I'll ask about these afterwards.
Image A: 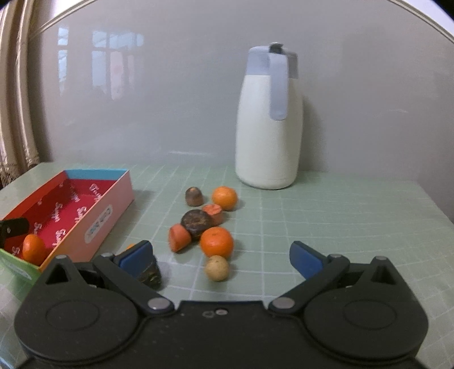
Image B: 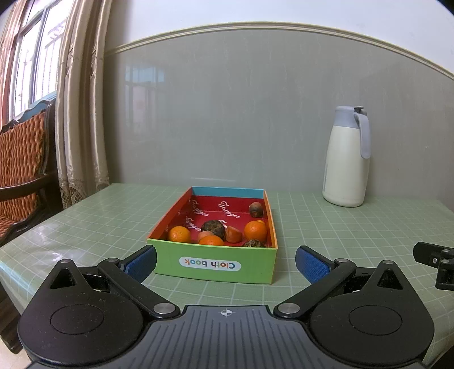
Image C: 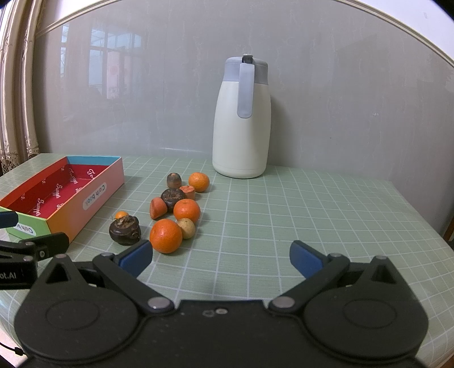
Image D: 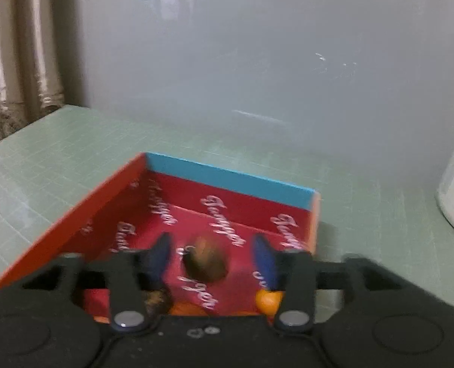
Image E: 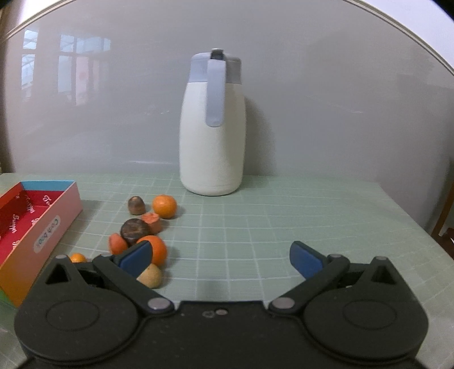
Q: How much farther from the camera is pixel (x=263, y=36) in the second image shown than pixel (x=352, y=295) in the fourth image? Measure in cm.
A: 46.1 centimeters
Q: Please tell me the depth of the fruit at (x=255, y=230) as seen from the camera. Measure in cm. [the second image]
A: 34.6 centimeters
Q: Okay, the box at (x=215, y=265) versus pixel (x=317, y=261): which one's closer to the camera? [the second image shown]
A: pixel (x=317, y=261)
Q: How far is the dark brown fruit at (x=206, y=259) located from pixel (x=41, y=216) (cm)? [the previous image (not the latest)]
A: 22.9 centimeters
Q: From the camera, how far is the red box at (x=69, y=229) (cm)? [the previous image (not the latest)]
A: 18.7 centimeters
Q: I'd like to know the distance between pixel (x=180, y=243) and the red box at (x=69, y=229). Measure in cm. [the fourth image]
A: 10.1 centimeters
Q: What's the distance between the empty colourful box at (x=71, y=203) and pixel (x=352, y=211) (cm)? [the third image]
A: 49.7 centimeters
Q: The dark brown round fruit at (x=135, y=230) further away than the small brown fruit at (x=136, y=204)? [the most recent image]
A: no
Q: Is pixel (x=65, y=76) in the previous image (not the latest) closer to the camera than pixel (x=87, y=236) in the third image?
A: no
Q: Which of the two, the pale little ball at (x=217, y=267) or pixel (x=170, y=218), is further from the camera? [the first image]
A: pixel (x=170, y=218)
